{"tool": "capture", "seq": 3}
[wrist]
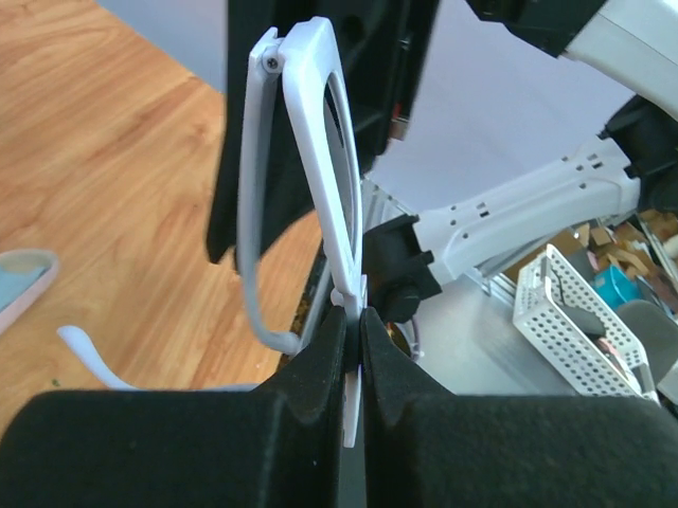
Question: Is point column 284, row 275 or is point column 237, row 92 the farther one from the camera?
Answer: point column 284, row 275

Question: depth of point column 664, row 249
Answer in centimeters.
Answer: 396.6

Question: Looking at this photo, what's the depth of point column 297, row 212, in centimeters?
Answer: 16.2

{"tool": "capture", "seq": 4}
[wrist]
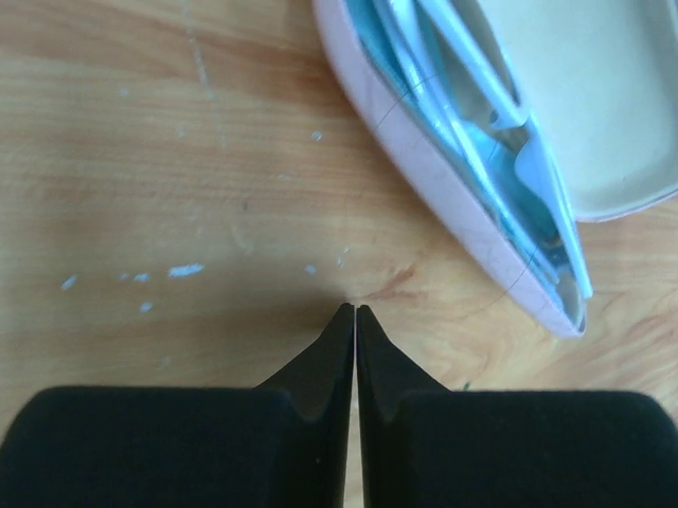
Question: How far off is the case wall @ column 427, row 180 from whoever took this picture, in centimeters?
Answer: 12.5

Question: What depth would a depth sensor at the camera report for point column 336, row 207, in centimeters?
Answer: 14.5

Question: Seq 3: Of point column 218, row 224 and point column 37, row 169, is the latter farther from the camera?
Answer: Yes

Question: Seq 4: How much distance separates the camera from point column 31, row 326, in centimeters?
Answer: 10.3

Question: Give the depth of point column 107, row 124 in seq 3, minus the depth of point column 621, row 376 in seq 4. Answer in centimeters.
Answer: 21.6

